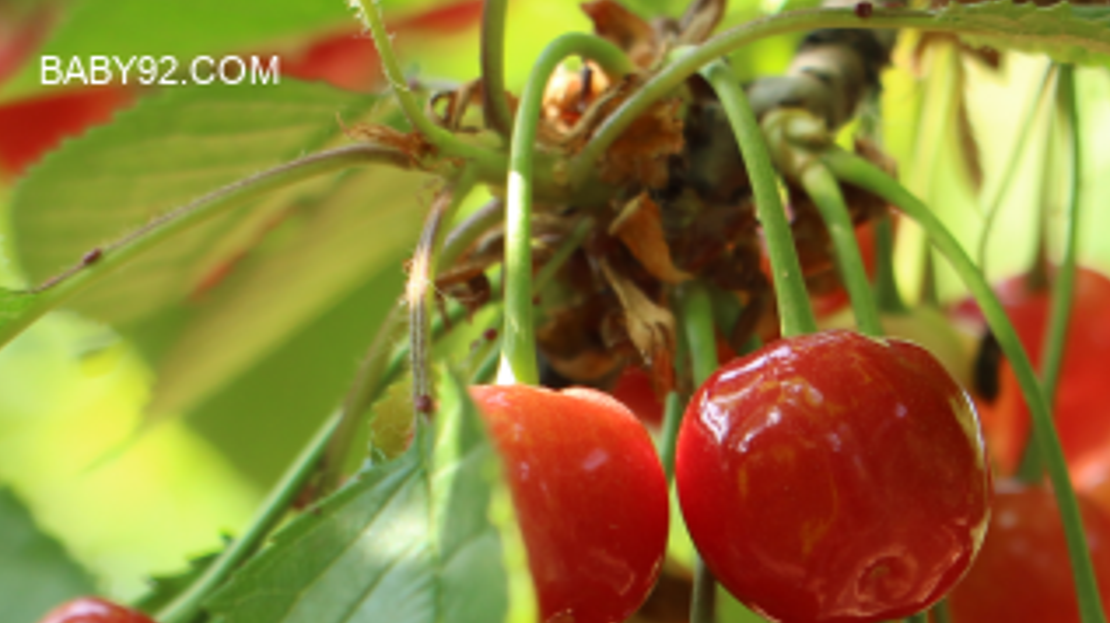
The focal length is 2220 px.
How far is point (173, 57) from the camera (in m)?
0.26
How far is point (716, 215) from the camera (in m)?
0.18
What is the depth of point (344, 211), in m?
0.22
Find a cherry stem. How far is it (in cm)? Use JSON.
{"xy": [1017, 365], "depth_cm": 17.2}
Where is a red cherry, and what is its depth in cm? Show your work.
Location: (835, 481)
Edges: (681, 435), (985, 526)
Size in the image = √((985 − 681)² + (526 − 435)²) = 317 px
Real size ≈ 2.1 cm
Depth = focal length × real size ÷ size in the image = 2220 × 2.1 ÷ 317 = 14.7 cm
